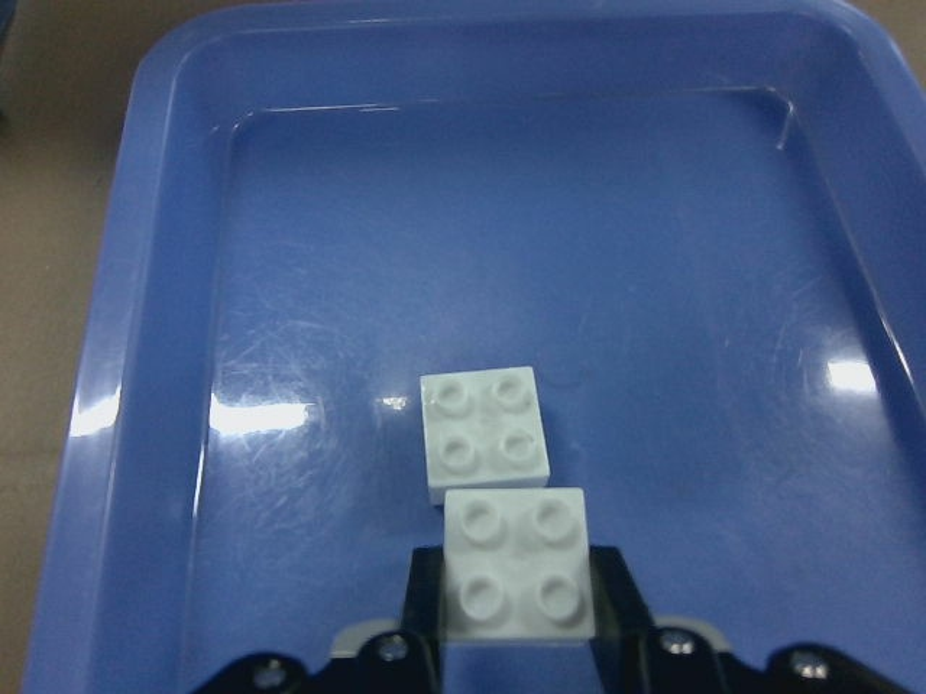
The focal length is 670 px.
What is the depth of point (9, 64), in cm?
27.2
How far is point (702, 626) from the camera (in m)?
0.170
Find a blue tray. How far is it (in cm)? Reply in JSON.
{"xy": [657, 203], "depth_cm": 24.2}
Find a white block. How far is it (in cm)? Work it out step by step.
Pixel: (515, 542)
Edge pixels: (519, 489), (519, 639)
Size in the image = 639 − 489 = 150 px
True size ≈ 3.2 cm
Distance = focal length × true size / size in the image = 670 × 3.2 / 150 = 14.3 cm
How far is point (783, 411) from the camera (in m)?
0.206
